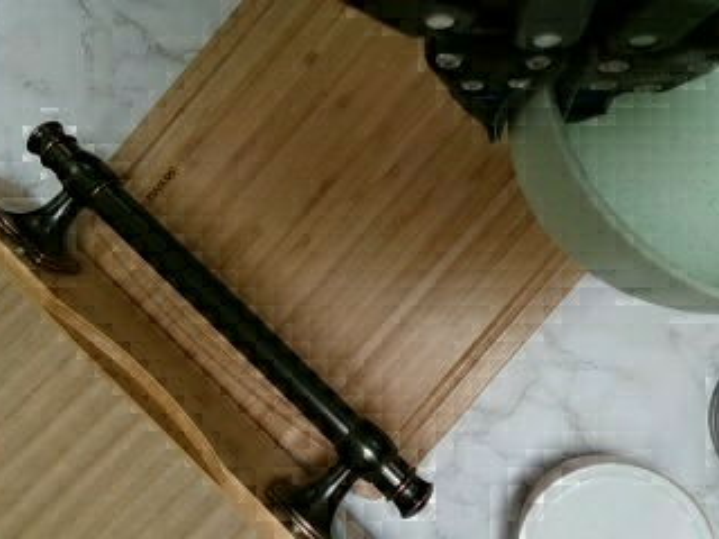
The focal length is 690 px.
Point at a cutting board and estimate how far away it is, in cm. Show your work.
Position in the image: (347, 203)
Opposite edges: (205, 50), (515, 350)
Apparent size = √((515 − 205)² + (350 − 50)²) = 431 px
True size ≈ 30.2 cm
Distance = focal length × true size / apparent size = 690 × 30.2 / 431 = 48.3 cm
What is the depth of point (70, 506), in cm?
45.7
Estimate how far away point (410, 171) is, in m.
0.47
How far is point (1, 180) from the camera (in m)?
0.46
